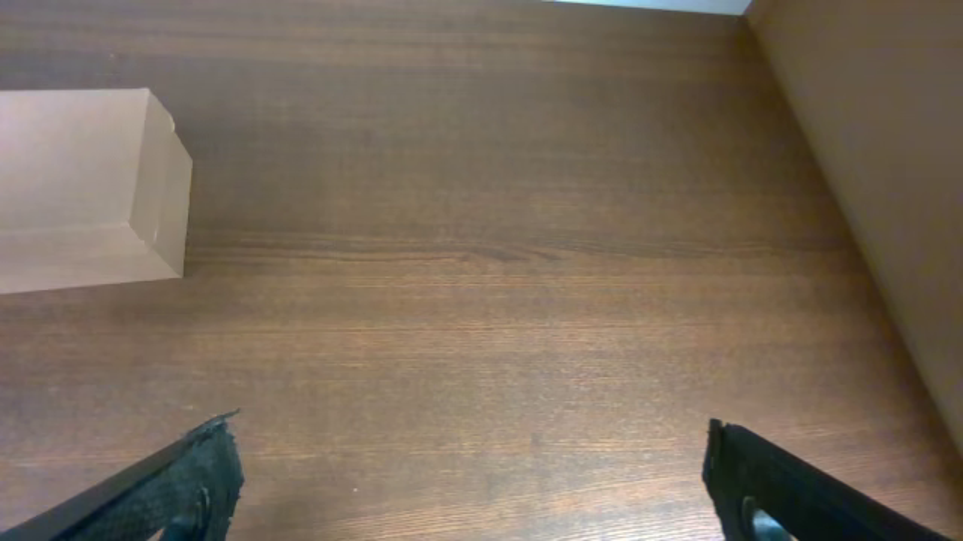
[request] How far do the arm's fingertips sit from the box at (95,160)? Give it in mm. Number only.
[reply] 411
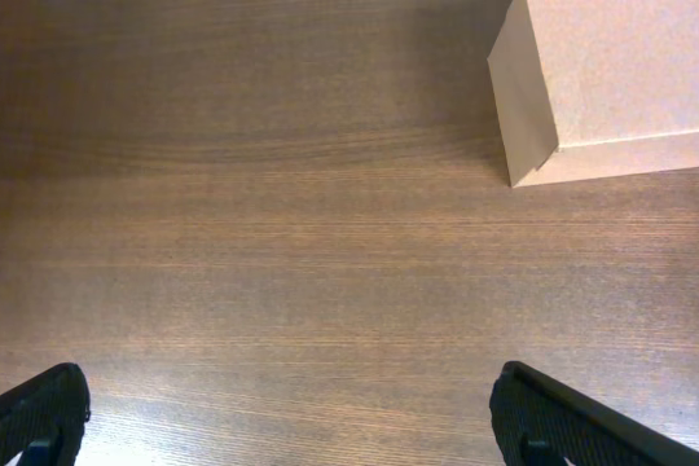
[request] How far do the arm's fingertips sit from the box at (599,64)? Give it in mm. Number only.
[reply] 316
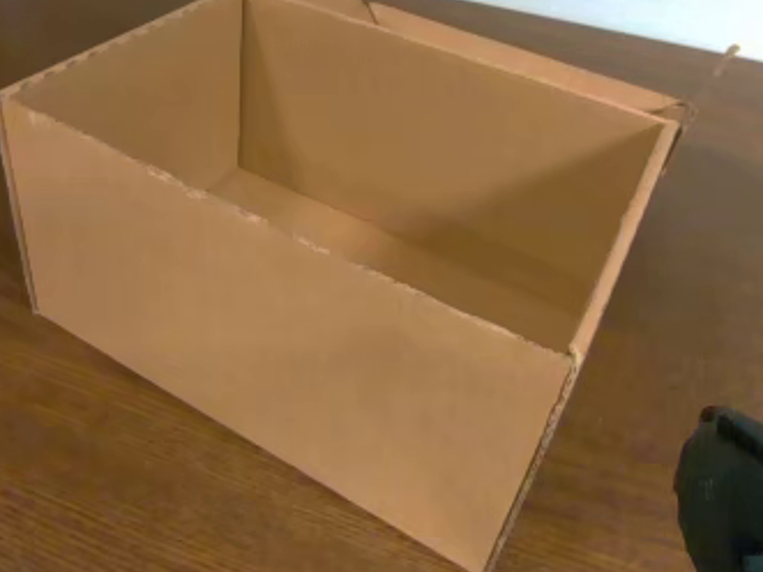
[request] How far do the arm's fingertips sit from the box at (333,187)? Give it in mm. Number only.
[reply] 266
